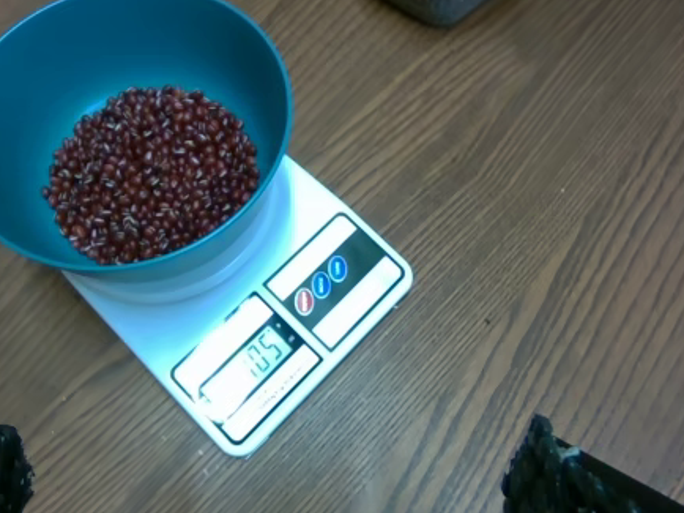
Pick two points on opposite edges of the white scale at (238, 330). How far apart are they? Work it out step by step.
Physical size ≈ 15.0 cm
Edge pixels: (150, 372), (329, 193)
Size in the image = √((329 − 150)² + (372 − 193)²) = 253 px
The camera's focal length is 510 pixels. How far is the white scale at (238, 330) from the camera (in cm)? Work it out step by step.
Distance = focal length × physical size / size in the image = 510 × 15.0 / 253 = 30.2 cm
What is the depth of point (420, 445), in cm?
28.6
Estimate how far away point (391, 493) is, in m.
0.278
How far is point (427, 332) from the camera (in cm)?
30.8
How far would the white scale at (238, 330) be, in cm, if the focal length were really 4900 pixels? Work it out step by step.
Distance = focal length × physical size / size in the image = 4900 × 15.0 / 253 = 290.5 cm
